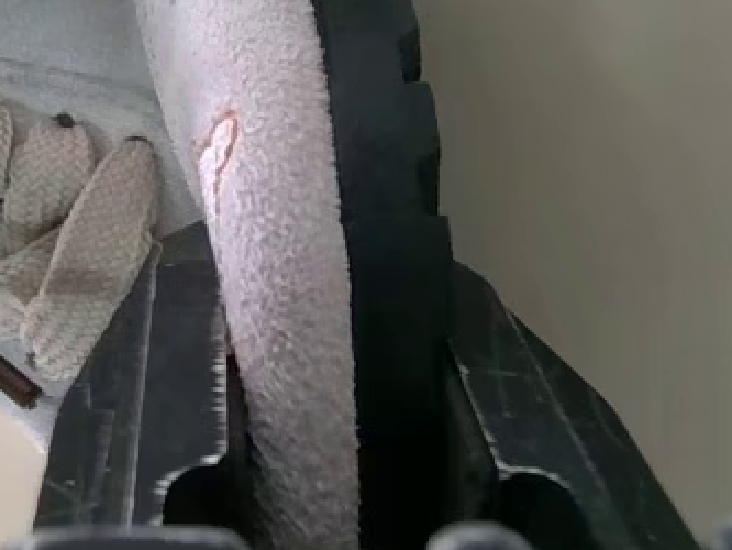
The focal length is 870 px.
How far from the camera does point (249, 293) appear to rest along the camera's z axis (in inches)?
2.64

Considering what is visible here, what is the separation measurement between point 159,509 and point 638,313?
0.241 ft

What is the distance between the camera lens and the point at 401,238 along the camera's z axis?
0.07m

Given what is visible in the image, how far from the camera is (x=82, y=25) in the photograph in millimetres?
102

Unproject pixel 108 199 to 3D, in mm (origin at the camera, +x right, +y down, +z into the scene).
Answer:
(-32, -9, 104)

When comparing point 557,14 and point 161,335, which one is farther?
point 557,14

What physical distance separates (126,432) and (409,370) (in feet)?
0.07

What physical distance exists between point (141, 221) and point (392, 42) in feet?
0.14

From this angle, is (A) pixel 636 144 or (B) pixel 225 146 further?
(A) pixel 636 144

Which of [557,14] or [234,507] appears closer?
[234,507]

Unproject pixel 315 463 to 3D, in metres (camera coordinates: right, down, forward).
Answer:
(-0.004, 0.014, 0.068)

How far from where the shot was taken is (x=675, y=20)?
11.1cm

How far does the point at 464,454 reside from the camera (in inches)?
2.68

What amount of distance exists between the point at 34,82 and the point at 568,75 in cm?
6.9

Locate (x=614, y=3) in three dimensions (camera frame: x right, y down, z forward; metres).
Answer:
(0.031, -0.035, 0.114)

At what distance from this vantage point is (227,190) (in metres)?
0.07

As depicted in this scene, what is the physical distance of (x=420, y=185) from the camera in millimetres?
74

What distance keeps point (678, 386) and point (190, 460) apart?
2.79 inches

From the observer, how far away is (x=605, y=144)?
114 millimetres

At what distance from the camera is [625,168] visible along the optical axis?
0.11 metres

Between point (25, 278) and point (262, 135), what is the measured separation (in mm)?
53
